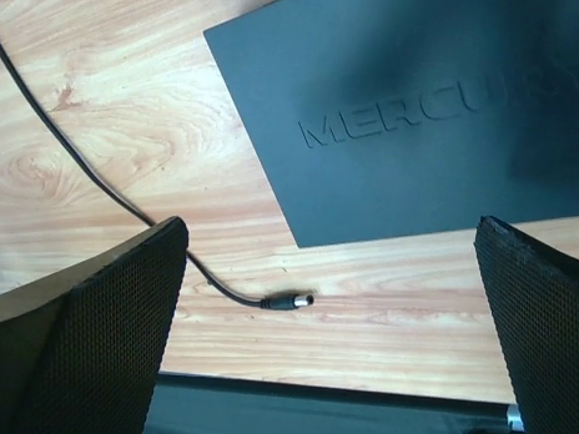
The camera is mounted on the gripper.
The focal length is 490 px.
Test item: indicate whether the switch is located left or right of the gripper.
right
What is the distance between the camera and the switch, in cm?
15
